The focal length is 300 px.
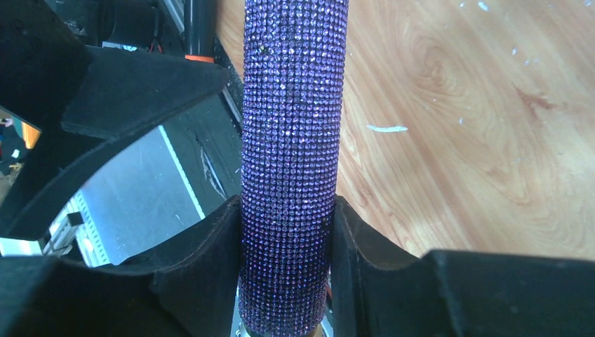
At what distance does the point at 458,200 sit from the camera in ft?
0.766

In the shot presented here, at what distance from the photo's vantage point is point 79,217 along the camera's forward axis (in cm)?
65.1

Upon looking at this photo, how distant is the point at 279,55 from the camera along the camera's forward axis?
0.098m

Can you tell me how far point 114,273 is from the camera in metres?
0.045

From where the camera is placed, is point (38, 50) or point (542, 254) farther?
point (542, 254)

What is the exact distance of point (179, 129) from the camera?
1.342 ft

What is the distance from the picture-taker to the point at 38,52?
13.0 centimetres

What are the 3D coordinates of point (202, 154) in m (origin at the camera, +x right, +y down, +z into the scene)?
(-0.119, -0.015, 0.389)

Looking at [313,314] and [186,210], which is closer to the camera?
[313,314]

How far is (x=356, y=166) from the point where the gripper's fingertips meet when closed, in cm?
14.5

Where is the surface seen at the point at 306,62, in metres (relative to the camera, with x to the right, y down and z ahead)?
(0.004, -0.034, 0.099)

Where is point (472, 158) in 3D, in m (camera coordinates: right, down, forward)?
(0.133, -0.006, 0.224)

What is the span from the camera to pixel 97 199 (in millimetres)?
590

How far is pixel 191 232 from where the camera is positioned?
0.096m

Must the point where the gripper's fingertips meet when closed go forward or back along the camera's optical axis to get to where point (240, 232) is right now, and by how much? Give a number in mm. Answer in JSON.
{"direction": "back", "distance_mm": 24}

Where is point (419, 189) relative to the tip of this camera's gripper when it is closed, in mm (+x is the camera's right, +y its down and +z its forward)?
(110, 1, 100)

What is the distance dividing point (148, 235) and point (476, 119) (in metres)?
0.490

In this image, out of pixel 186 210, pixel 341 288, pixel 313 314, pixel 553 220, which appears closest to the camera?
pixel 341 288

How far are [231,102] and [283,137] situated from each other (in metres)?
0.275

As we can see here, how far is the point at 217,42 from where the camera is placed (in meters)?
0.354

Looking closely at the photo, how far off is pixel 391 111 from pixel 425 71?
0.131ft

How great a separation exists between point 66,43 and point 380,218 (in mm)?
251

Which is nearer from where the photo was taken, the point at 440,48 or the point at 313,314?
the point at 313,314

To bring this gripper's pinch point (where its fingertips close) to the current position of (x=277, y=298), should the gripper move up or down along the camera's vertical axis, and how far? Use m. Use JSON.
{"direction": "down", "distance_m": 0.032}

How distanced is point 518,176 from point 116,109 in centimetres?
25.3

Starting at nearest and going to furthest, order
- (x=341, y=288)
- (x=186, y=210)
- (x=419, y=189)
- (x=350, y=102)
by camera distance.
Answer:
1. (x=341, y=288)
2. (x=419, y=189)
3. (x=350, y=102)
4. (x=186, y=210)

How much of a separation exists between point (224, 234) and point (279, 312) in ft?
0.126
